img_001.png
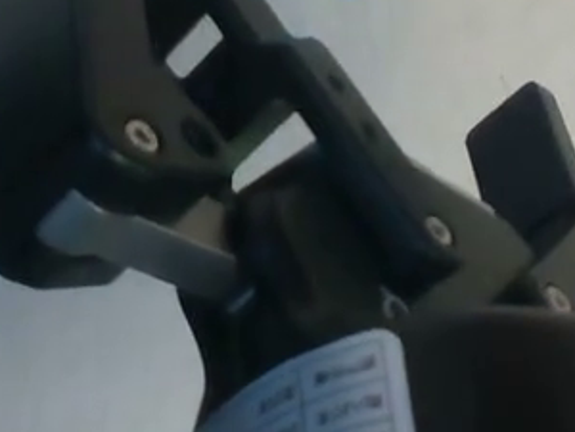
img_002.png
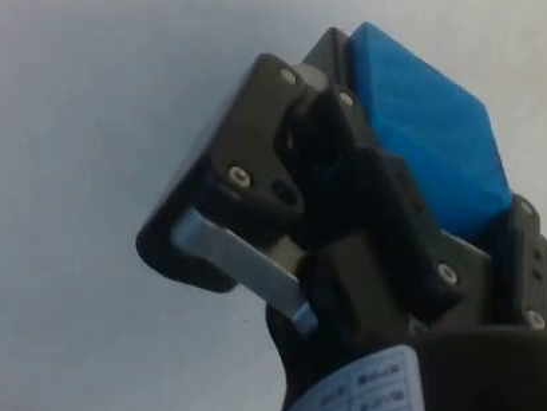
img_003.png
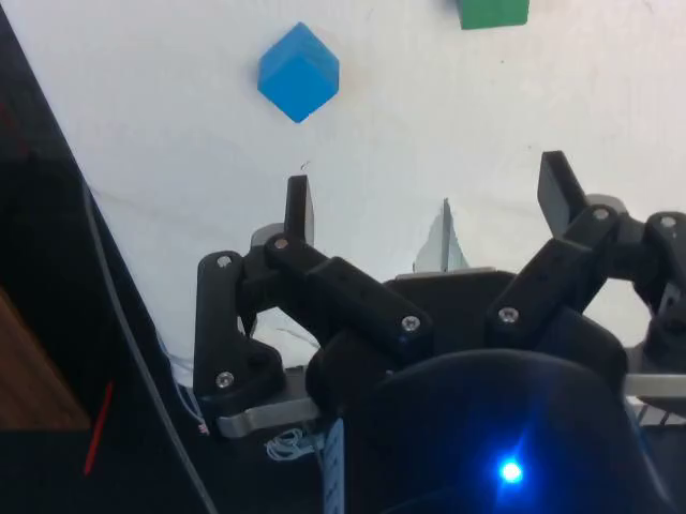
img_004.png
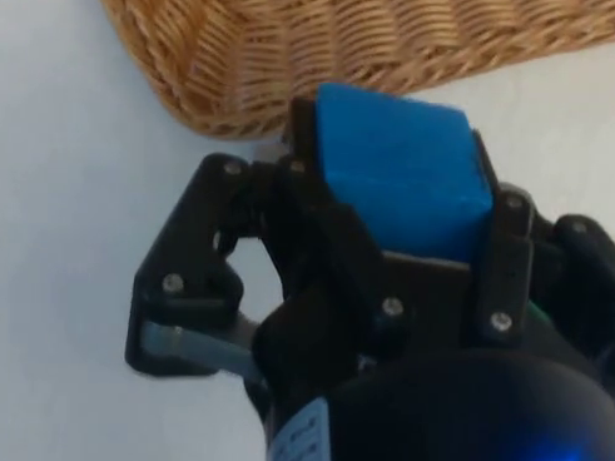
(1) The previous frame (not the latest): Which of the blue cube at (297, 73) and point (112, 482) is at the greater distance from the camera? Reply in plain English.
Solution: Point (112, 482).
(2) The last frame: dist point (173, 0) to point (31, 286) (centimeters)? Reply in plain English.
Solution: Approximately 23.7 centimetres.
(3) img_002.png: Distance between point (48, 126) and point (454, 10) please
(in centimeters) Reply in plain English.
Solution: They're about 20.7 centimetres apart.
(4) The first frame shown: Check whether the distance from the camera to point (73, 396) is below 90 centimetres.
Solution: yes
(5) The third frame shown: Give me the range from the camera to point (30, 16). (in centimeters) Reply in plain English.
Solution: Approximately 55.9 centimetres.
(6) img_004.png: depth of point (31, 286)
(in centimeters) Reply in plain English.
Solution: It's about 49.5 centimetres away.
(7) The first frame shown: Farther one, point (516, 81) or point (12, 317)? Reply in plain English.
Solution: Point (12, 317) sits farther back.
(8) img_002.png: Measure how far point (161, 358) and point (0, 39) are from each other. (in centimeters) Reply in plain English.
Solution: 22.3 centimetres
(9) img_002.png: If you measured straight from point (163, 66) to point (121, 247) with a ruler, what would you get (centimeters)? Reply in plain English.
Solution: About 11.9 centimetres.
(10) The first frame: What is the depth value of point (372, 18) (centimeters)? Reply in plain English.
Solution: Maybe 36.8 centimetres.
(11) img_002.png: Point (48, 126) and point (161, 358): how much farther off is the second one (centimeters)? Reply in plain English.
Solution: Roughly 10.0 centimetres farther from the camera.
